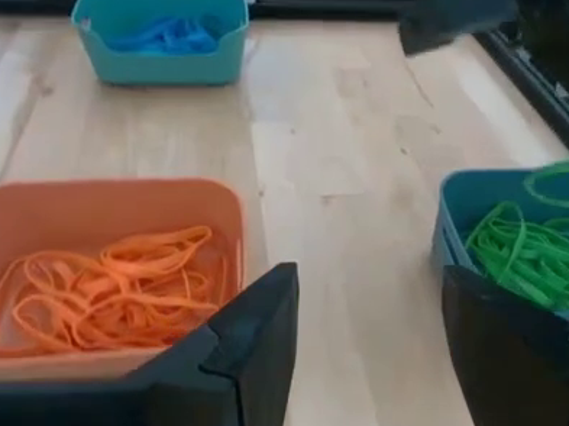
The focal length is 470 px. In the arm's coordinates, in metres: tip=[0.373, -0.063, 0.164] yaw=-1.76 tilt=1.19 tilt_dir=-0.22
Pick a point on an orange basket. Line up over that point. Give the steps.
Orange basket: at (25, 218)
Where the gripper would land: below the image
Offset right in the image ≈ -0.178 m
Offset up in the image ≈ 0.129 m
Image right, in the arm's axes = (cos(yaw), sin(yaw)) = (cos(-1.76), sin(-1.76)) = (-0.188, -0.982)
Image up, in the arm's axes = (-sin(yaw), cos(yaw)) = (0.982, -0.188)
Move = offset right * image right + offset up * image up = -0.178 * (-0.188, -0.982) + 0.129 * (0.982, -0.188) = (0.160, 0.151) m
Goal = tip + move = (0.373, -0.063) + (0.160, 0.151) = (0.533, 0.088) m
Distance to move = sqrt(0.160^2 + 0.151^2) = 0.220 m
Lined up already (within 0.02 m)? 0.220 >= 0.02, so no
